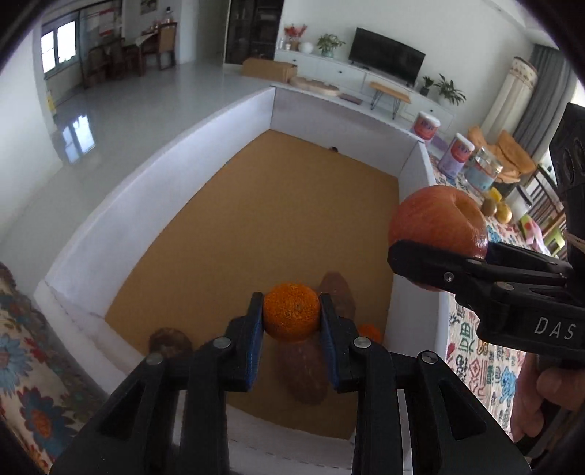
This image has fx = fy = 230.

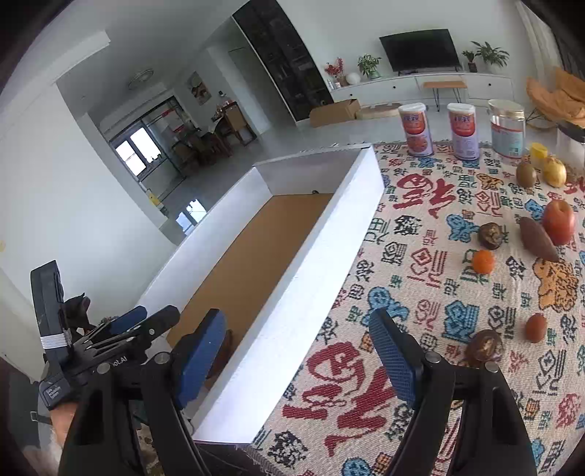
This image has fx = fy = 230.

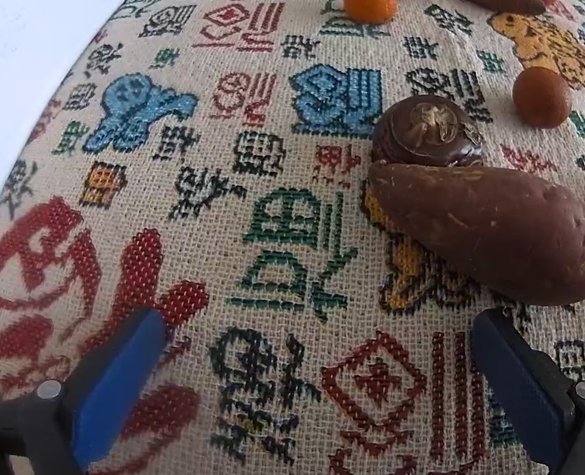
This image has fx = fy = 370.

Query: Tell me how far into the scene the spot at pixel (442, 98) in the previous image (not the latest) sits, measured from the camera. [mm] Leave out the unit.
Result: 1638
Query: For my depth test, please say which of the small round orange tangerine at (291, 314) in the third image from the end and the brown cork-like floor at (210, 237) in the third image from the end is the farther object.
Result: brown cork-like floor
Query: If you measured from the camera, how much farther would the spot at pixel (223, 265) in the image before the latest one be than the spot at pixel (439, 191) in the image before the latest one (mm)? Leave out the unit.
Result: 125
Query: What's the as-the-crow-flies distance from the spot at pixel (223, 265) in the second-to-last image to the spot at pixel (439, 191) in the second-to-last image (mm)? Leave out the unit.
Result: 454
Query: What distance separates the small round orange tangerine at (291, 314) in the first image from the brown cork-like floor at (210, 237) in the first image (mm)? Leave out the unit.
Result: 190
